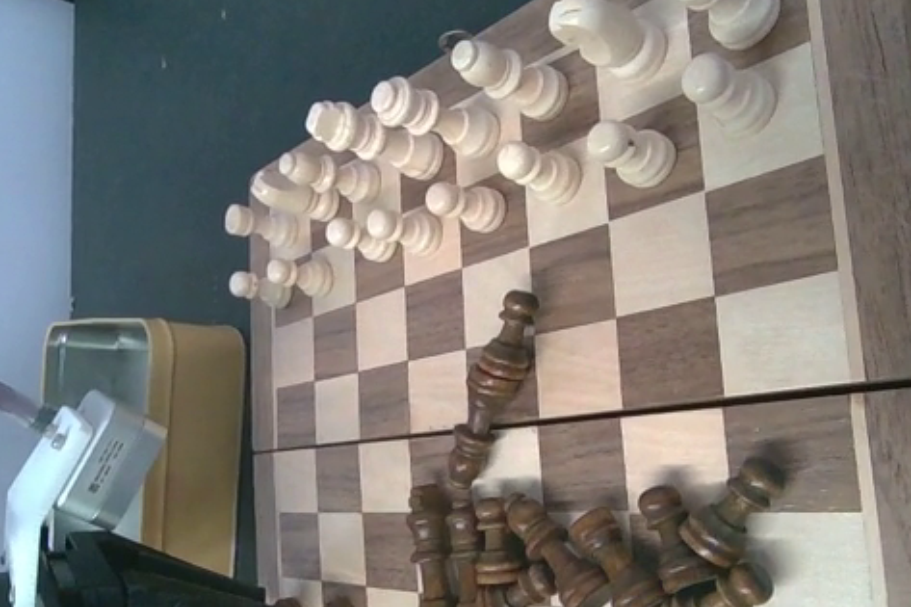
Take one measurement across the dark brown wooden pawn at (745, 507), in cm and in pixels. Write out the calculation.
Physical size ≈ 2.8 cm
Endpoints: (700, 553), (780, 473)
Size in the image = √((780 - 700)² + (553 - 473)²) = 113 px
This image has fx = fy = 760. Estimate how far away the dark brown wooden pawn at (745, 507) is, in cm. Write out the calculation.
Depth = focal length · physical size / size in the image = 760 · 2.8 / 113 = 18.8 cm
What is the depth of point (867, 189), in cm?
17.6
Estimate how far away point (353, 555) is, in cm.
31.3
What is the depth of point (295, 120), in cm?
40.3
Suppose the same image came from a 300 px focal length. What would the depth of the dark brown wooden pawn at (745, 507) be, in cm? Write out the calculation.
Depth = focal length · physical size / size in the image = 300 · 2.8 / 113 = 7.4 cm
